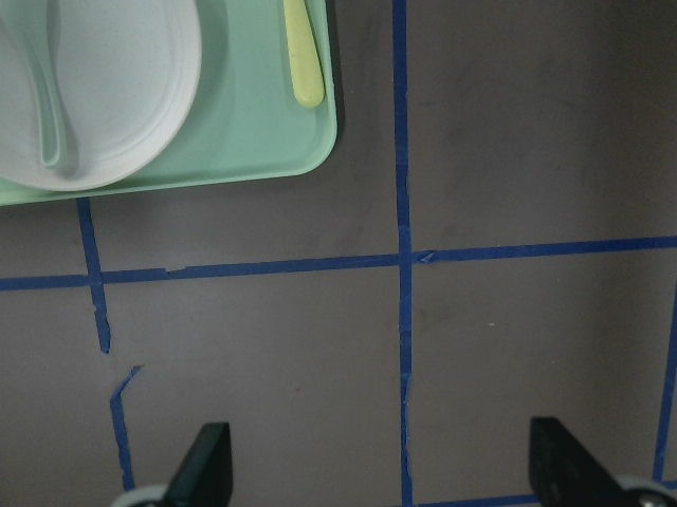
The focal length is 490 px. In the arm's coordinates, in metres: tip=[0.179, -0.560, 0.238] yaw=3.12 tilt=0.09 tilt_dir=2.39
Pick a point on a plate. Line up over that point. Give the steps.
Plate: at (125, 55)
Spot straight below the gripper: (338, 279)
Error right in the picture ≈ -0.146 m
Error up in the picture ≈ 0.171 m
Picture right, in the arm's axes = (cos(yaw), sin(yaw)) = (cos(3.12), sin(3.12)) = (-1.000, 0.022)
Picture up, in the arm's axes = (-sin(yaw), cos(yaw)) = (-0.022, -1.000)
Move = error right × picture right + error up × picture up = -0.146 × (-1.000, 0.022) + 0.171 × (-0.022, -1.000) = (0.142, -0.174) m
Goal = tip + move = (0.179, -0.560) + (0.142, -0.174) = (0.321, -0.734) m
Distance to move = √(0.142² + (-0.174)²) = 0.225 m
Lined up already (within 0.02 m)? 0.225 ≥ 0.02, so no
